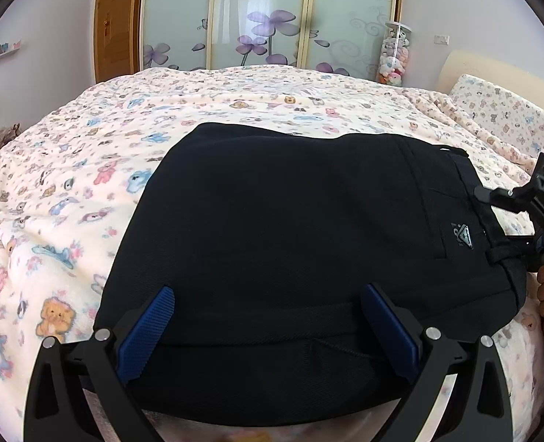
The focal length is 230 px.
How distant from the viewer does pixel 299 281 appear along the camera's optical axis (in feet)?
0.365

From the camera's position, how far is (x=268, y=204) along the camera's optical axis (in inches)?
5.36

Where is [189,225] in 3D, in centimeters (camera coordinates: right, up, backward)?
(-4.8, -0.2, -12.5)

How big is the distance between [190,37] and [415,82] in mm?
2017

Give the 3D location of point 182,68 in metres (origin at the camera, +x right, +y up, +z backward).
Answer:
(-0.847, 1.462, -1.664)

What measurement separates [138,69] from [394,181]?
2499 millimetres

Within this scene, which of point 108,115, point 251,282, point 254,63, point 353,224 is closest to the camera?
point 251,282

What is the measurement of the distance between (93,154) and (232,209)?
27.9 cm

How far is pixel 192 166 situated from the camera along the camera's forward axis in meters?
0.153

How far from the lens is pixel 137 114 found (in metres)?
0.364

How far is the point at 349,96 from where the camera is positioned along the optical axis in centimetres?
64.1

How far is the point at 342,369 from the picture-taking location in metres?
0.082

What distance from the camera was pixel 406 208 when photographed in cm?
14.4

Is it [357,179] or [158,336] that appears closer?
[158,336]

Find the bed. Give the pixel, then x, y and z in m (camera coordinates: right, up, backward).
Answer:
(84, 176), at (-0.219, 0.054, -0.193)

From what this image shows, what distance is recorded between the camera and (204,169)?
0.152 m

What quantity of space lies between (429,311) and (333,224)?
3.20 inches

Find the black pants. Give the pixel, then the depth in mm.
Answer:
[299, 234], 126 mm

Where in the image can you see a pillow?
(500, 105)

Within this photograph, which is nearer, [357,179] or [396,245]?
[396,245]
